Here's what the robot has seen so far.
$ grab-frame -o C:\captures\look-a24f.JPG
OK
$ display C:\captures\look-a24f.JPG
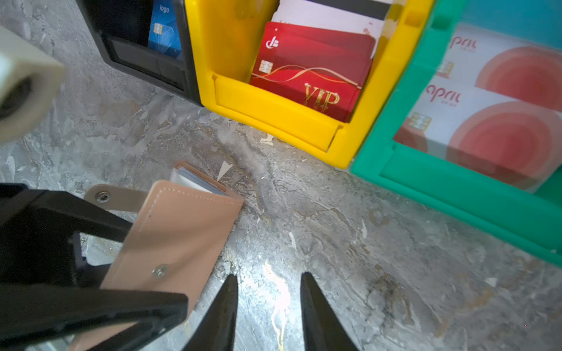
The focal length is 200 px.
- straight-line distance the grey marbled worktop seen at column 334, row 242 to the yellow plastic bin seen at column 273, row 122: 10 cm
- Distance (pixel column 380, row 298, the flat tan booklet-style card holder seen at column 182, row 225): 15 cm
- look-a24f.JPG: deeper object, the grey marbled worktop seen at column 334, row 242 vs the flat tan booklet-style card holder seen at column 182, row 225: the grey marbled worktop
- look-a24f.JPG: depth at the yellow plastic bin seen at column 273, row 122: 14 cm
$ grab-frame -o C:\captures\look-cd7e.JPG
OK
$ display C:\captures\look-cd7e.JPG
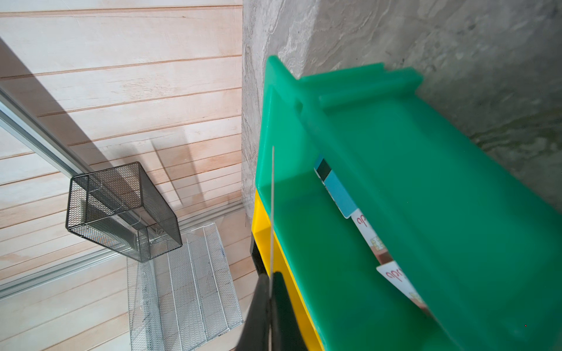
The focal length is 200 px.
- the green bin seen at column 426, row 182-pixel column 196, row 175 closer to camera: the green bin seen at column 426, row 182
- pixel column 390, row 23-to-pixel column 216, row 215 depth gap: 72 cm
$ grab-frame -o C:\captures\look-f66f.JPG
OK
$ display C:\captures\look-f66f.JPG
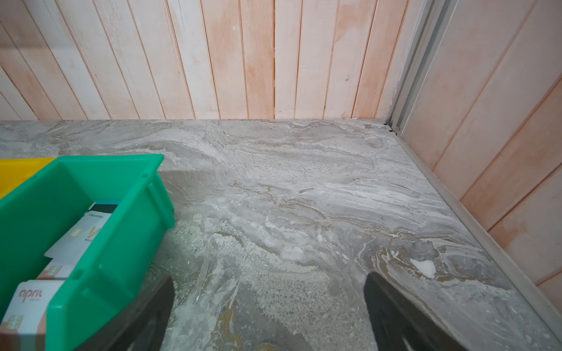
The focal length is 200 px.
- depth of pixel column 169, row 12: 38 cm
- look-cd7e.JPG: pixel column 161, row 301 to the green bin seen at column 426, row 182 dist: 80 cm
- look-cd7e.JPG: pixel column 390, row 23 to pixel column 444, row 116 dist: 6 cm
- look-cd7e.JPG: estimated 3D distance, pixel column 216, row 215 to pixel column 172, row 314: 34 cm
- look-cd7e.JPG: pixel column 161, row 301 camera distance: 64 cm
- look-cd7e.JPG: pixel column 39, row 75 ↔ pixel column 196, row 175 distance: 39 cm
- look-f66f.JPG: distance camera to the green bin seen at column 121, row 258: 16 cm
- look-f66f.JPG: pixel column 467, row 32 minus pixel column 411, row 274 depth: 9 cm
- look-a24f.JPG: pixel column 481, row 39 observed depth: 13 cm
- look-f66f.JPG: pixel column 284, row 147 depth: 37 cm
